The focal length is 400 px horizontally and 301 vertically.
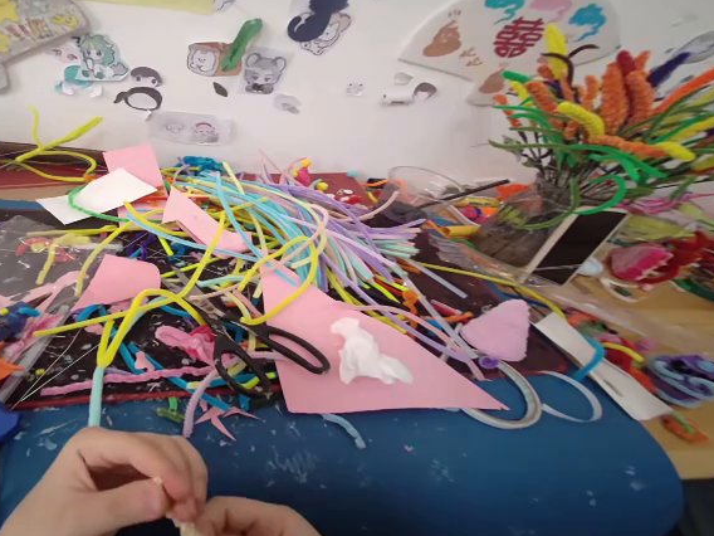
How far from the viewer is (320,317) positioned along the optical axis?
0.424 metres

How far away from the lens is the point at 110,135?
0.537 m

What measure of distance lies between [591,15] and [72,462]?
89.8cm

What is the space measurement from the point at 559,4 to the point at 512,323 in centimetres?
58.6

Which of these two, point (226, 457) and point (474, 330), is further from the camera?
point (474, 330)

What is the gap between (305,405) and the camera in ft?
1.153

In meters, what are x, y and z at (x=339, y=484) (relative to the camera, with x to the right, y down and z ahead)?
(-0.019, 0.199, 0.332)

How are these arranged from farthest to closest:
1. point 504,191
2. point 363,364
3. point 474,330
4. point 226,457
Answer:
1. point 504,191
2. point 474,330
3. point 363,364
4. point 226,457

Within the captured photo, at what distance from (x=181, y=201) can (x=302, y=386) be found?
11.50 inches

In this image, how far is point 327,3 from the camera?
48.2 cm

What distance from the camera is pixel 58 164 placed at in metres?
0.485

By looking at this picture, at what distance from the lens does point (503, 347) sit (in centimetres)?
47.2

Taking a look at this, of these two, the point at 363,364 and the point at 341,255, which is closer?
the point at 363,364

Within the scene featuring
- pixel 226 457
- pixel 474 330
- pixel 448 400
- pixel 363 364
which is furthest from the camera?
pixel 474 330

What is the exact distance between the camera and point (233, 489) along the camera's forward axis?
0.294 meters

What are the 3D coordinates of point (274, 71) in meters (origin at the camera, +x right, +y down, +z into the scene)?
(-0.109, -0.385, 0.538)

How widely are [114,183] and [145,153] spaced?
81mm

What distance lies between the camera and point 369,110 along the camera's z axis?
65.5 cm

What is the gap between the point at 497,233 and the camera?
716mm

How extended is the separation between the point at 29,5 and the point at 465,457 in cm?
76.5

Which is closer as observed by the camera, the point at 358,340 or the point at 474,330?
the point at 358,340

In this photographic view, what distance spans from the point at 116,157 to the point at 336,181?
15.41 inches

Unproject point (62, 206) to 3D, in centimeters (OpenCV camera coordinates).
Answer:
(-36.0, -9.5, 40.8)
